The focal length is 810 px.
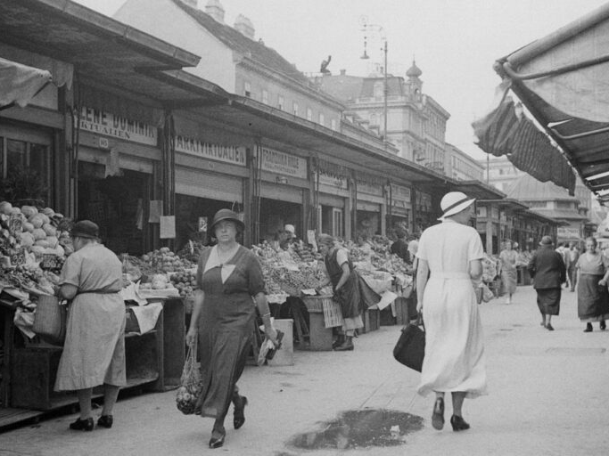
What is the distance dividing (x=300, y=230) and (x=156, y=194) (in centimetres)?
614

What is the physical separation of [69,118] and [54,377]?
12.6 ft

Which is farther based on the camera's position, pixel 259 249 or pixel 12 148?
pixel 259 249

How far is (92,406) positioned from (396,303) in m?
10.1

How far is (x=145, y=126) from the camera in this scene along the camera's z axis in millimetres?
11925

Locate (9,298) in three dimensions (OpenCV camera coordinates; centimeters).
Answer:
(-260, 62, 714)

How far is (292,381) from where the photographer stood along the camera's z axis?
379 inches

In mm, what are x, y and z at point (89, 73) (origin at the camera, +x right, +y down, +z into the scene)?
(-2729, -1964, 10310)

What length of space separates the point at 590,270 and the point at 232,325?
11.0 m

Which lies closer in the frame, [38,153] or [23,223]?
[23,223]

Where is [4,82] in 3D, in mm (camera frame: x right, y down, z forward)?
(-2176, -1056, 5871)

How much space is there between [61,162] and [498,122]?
6.44m

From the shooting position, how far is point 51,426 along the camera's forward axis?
283 inches

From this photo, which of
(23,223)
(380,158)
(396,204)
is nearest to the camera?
(23,223)

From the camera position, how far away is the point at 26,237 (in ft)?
26.7

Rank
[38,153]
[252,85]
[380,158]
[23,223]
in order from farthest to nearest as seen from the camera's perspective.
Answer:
[252,85] > [380,158] > [38,153] > [23,223]

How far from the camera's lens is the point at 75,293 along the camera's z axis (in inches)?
272

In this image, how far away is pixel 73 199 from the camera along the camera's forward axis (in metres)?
10.3

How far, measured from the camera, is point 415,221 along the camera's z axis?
27.3 m

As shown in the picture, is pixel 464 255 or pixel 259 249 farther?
pixel 259 249

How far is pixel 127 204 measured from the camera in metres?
12.5

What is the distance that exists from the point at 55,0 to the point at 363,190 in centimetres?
1500

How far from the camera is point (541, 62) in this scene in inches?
183
